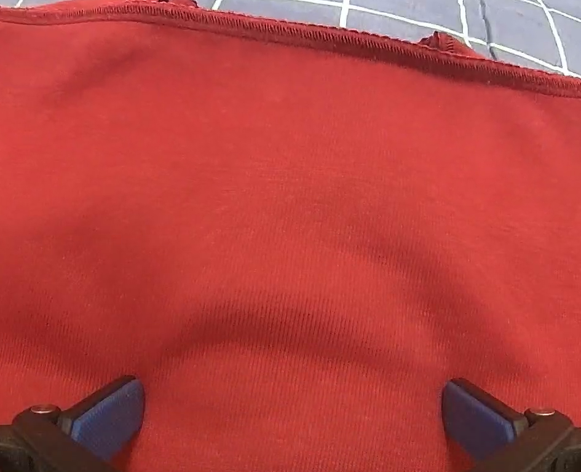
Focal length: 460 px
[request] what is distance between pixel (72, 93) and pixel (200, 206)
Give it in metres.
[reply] As the crow flies, pixel (72, 93) to pixel (200, 206) is 0.092 meters.
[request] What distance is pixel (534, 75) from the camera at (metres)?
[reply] Pixel (534, 75) has a depth from the camera of 0.195 meters.
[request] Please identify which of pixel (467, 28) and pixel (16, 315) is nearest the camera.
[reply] Of the two, pixel (467, 28) and pixel (16, 315), the one nearest the camera is pixel (16, 315).
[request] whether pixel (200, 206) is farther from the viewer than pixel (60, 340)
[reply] yep
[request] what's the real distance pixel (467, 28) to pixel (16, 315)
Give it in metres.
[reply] A straight line from pixel (467, 28) to pixel (16, 315) would be 0.275 meters long.
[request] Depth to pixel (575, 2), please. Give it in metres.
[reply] The camera is separated from pixel (575, 2) by 0.268 meters.
